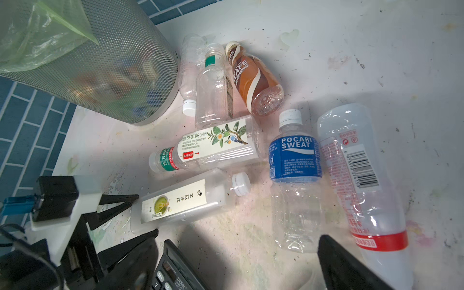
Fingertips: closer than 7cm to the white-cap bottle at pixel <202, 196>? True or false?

false

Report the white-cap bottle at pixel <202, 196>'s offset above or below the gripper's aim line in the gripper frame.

6.7cm down

